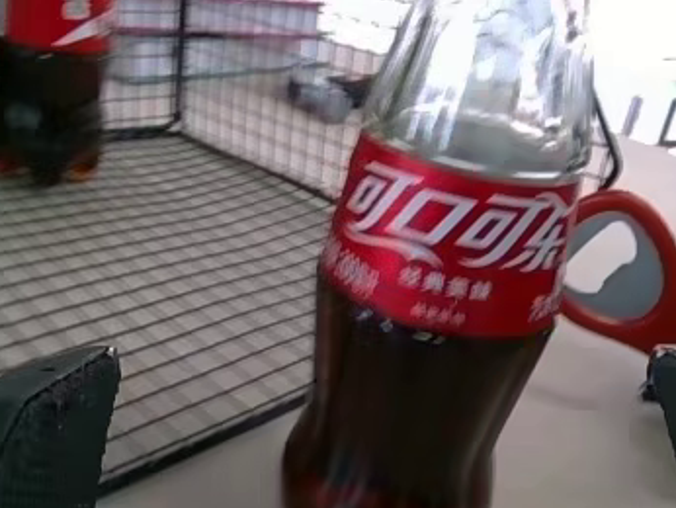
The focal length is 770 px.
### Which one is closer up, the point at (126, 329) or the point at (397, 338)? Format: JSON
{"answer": "point at (397, 338)"}

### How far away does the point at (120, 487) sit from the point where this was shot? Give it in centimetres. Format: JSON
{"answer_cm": 20.6}

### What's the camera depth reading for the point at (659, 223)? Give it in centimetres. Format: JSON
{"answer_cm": 26.5}

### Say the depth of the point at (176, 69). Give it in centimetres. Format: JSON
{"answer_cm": 51.5}

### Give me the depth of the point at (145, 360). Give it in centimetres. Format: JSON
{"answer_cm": 26.3}

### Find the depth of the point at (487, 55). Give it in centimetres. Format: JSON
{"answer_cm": 16.2}

